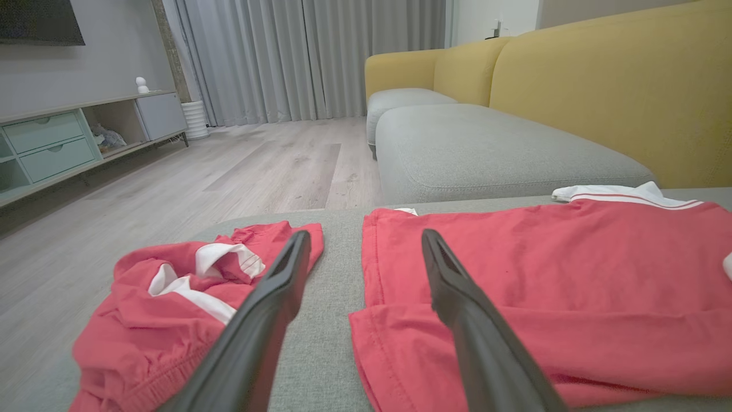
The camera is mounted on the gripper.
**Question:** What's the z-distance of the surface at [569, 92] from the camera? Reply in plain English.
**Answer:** Approximately 35.0 inches.

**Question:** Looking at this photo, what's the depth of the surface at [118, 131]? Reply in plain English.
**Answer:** I'd estimate 81.7 inches.

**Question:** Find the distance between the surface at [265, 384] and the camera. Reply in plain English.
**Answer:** Maybe 2.5 inches.

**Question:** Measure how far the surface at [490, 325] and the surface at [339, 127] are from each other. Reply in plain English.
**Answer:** Approximately 122.0 inches.

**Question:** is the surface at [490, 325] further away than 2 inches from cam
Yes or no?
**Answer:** Yes.

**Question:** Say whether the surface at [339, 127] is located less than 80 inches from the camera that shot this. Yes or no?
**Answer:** No.

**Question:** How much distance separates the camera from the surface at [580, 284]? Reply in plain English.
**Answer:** Somewhere near 9.0 inches.

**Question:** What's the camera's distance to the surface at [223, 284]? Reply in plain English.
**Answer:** Depth: 9.0 inches.

